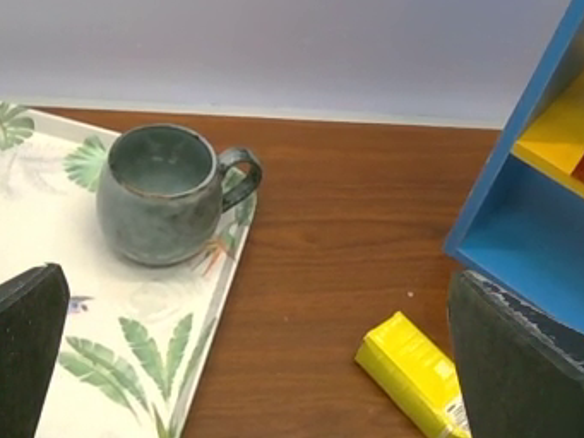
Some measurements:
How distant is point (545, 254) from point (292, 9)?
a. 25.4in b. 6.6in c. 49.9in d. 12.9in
d.
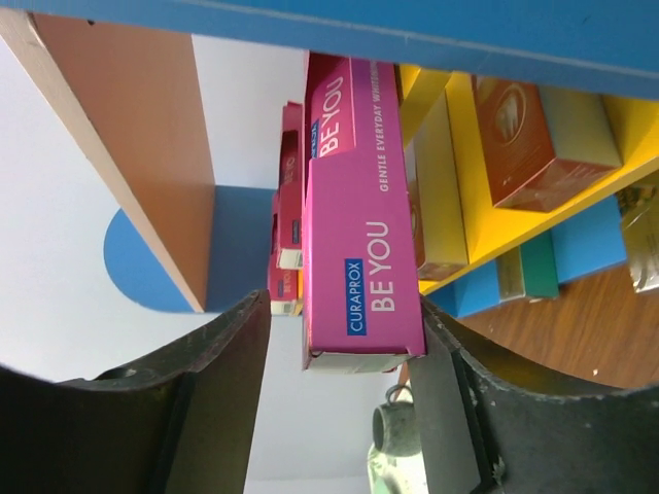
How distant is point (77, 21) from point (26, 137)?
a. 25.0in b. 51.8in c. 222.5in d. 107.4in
a.
